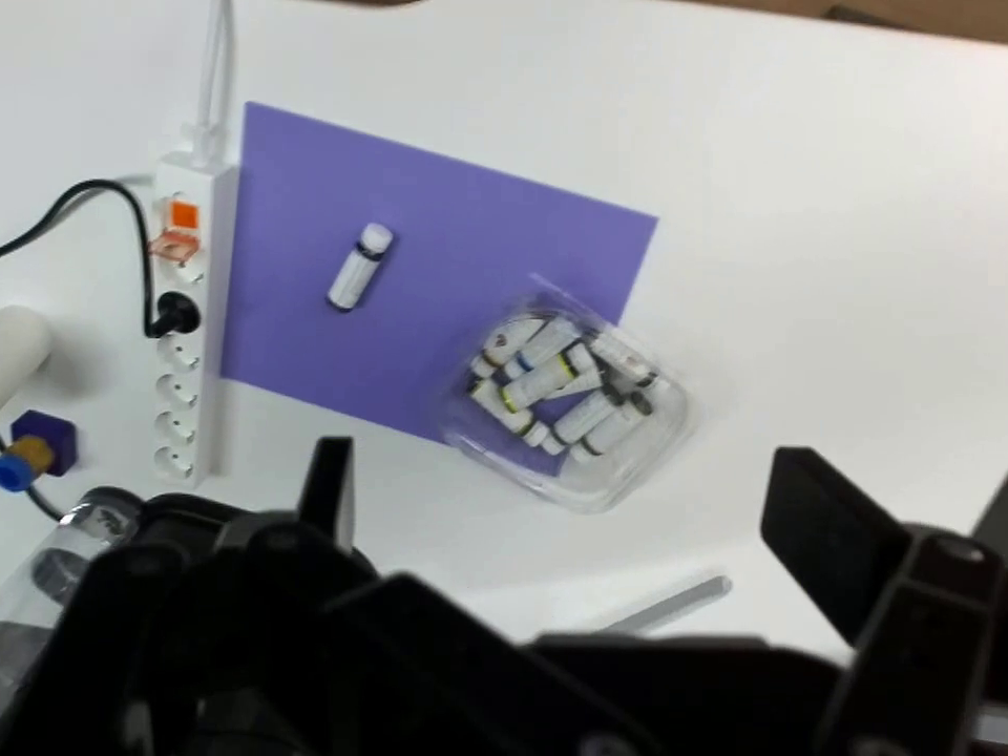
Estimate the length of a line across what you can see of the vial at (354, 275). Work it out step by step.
Physical span ≈ 7.8 cm
Edge pixels: (337, 307), (382, 226)
Span in pixels = √((382 − 337)² + (307 − 226)²) = 93 px
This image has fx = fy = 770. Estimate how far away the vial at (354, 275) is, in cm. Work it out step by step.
Distance = focal length × physical span / span in pixels = 770 × 7.8 / 93 = 64.6 cm
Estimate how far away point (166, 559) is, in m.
0.108
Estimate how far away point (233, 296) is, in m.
0.680
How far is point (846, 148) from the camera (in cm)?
53.0
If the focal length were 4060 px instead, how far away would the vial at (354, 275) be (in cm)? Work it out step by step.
Distance = focal length × physical span / span in pixels = 4060 × 7.8 / 93 = 340.5 cm
